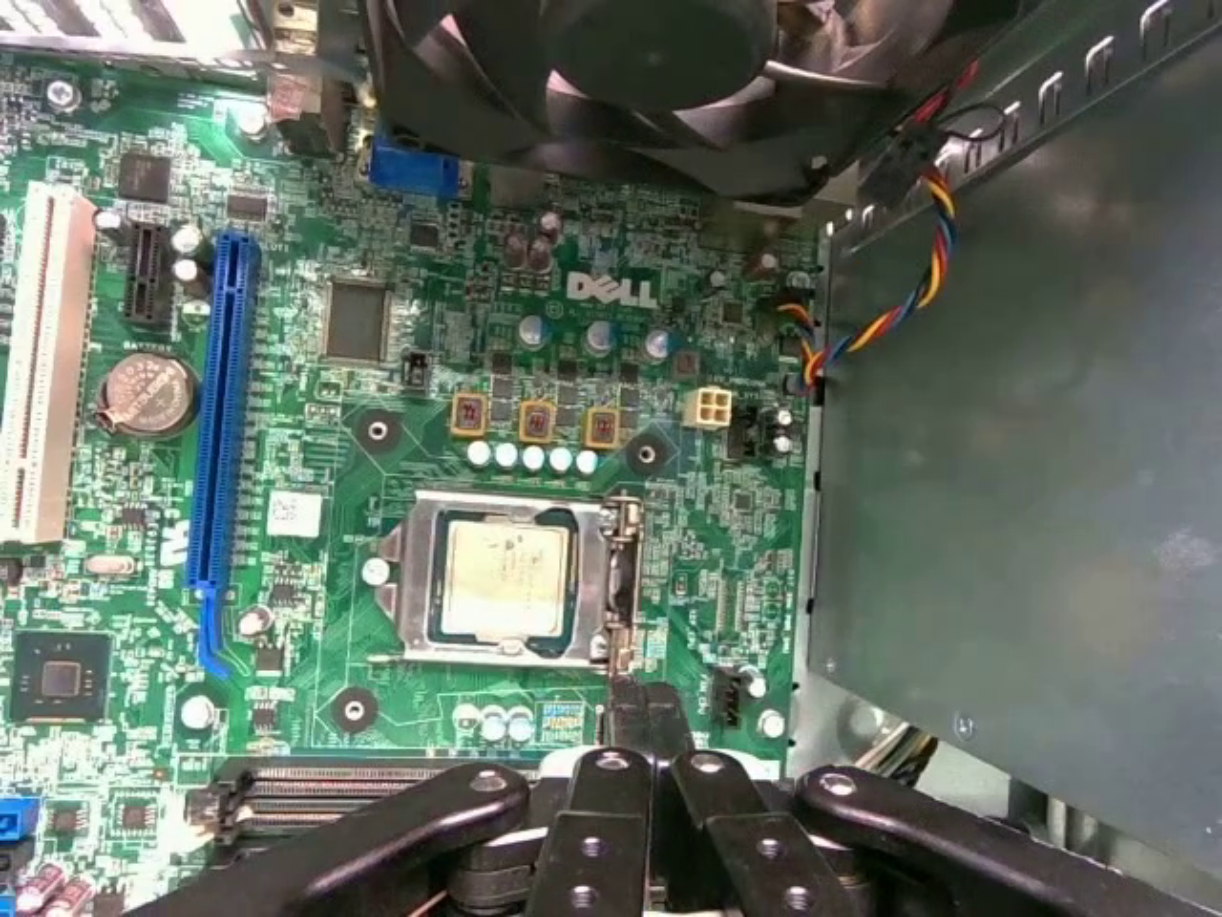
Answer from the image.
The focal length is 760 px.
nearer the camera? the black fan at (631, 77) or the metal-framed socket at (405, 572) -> The black fan
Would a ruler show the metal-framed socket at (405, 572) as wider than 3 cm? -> Yes
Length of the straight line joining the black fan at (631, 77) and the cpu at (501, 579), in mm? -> Approximately 128 mm
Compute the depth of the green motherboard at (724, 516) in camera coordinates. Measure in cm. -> Approximately 22.5 cm
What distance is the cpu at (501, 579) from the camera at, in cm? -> Approximately 20.5 cm
